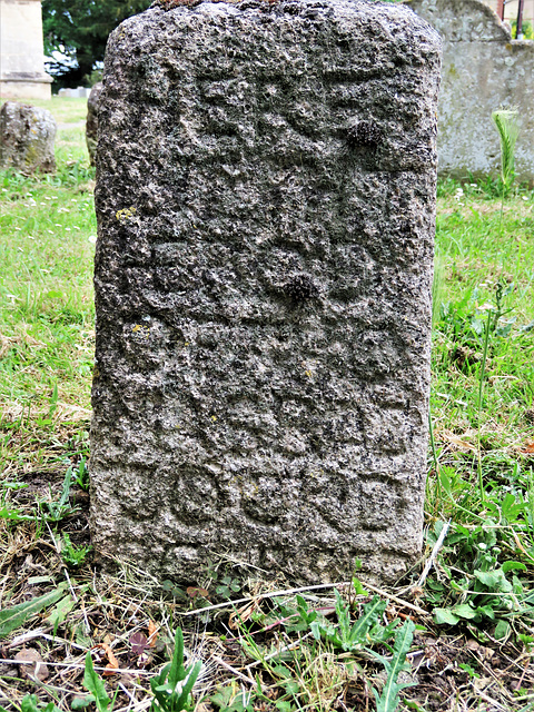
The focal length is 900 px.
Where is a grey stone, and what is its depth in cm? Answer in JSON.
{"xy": [92, 120], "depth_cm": 379.7}
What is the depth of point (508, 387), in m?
1.58
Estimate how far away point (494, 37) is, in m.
3.00
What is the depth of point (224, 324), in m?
1.12
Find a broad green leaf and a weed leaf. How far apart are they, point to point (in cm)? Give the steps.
Broad green leaf: at (367, 620), depth ≈ 109.5 cm
Weed leaf: at (96, 686), depth ≈ 100.5 cm
Offset in the image plane ≈ 31.9 cm
Depth offset = 109.5 − 100.5 = 9.0 cm
Distance = √(offset in the image plane² + depth offset²) = √(31.9² + 9.0²) = 33.1 cm
